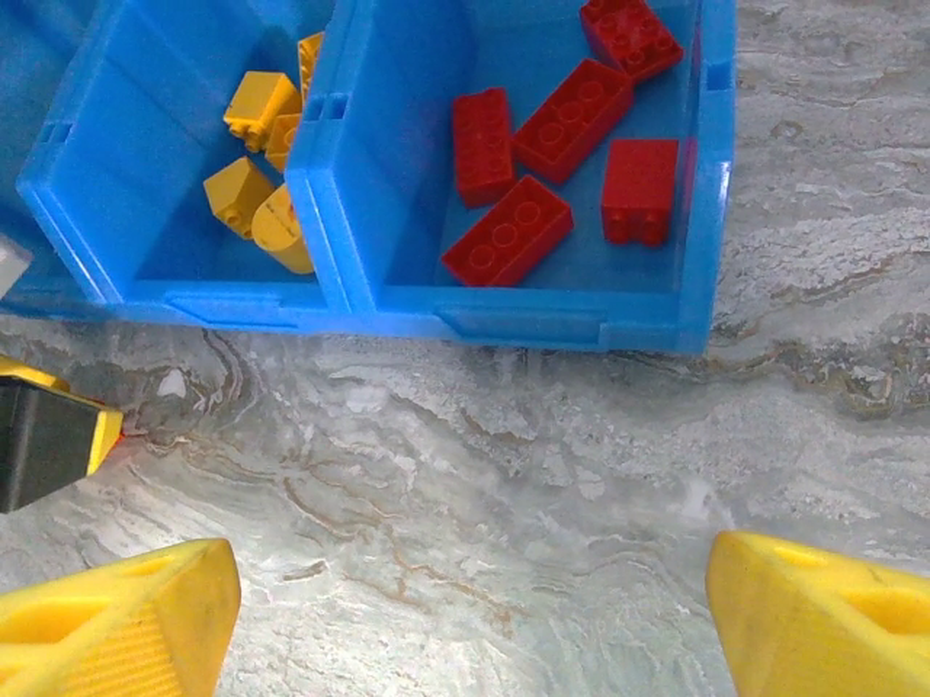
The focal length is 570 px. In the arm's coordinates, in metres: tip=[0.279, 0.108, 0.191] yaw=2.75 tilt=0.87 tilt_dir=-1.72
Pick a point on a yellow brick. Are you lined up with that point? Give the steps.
Yellow brick: pixel (266, 95)
Where the gripper would land, going straight down: (586, 575)
Error right in the picture ≈ -0.167 m
Error up in the picture ≈ 0.287 m
Picture right, in the arm's axes = (cos(yaw), sin(yaw)) = (cos(2.75), sin(2.75)) = (-0.924, 0.382)
Picture up, in the arm's axes = (-sin(yaw), cos(yaw)) = (-0.382, -0.924)
Move = error right * picture right + error up * picture up = -0.167 * (-0.924, 0.382) + 0.287 * (-0.382, -0.924) = (0.045, -0.329) m
Goal = tip + move = (0.279, 0.108) + (0.045, -0.329) = (0.324, -0.221) m
Distance to move = sqrt(0.045^2 + (-0.329)^2) = 0.332 m
Lined up (within 0.02 m)? 0.332 >= 0.02, so no
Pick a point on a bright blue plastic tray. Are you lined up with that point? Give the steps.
Bright blue plastic tray: pixel (134, 137)
Where the gripper would land, going straight down: (586, 575)
Error right in the picture ≈ -0.209 m
Error up in the picture ≈ 0.224 m
Picture right, in the arm's axes = (cos(yaw), sin(yaw)) = (cos(2.75), sin(2.75)) = (-0.924, 0.382)
Picture up, in the arm's axes = (-sin(yaw), cos(yaw)) = (-0.382, -0.924)
Move = error right * picture right + error up * picture up = -0.209 * (-0.924, 0.382) + 0.224 * (-0.382, -0.924) = (0.108, -0.287) m
Goal = tip + move = (0.279, 0.108) + (0.108, -0.287) = (0.387, -0.179) m
Distance to move = sqrt(0.108^2 + (-0.287)^2) = 0.307 m
Lined up (within 0.02 m)? 0.307 >= 0.02, so no
